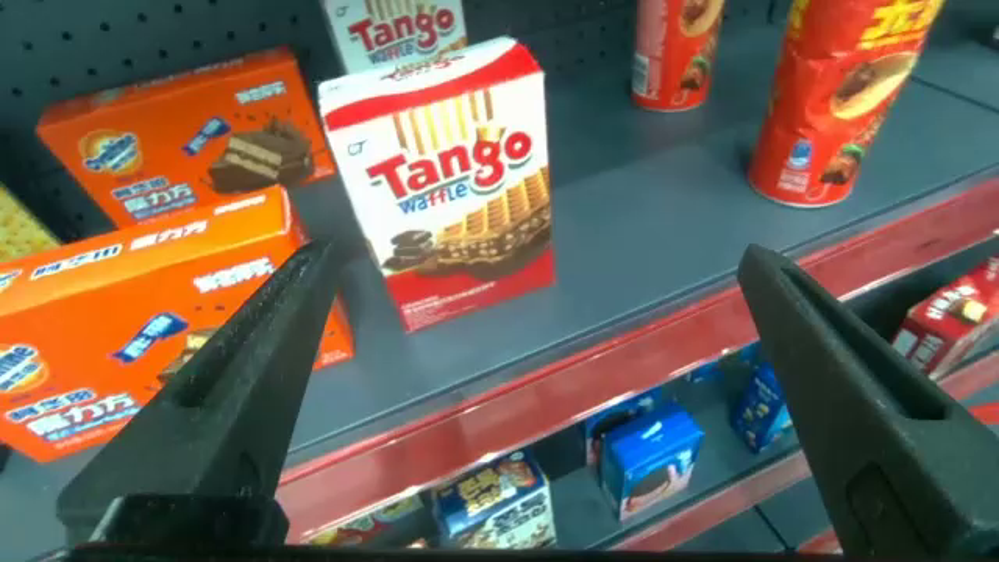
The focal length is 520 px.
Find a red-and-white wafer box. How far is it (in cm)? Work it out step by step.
Position in the image: (453, 180)
Endpoints: (353, 210), (548, 155)
Apparent size = √((548 - 353)² + (210 - 155)²) = 203 px
Physical size ≈ 9.9 cm
Depth = focal length × physical size / apparent size = 520 × 9.9 / 203 = 25.4 cm
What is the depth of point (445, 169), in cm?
24.0
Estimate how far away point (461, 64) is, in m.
0.234
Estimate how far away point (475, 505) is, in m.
0.494
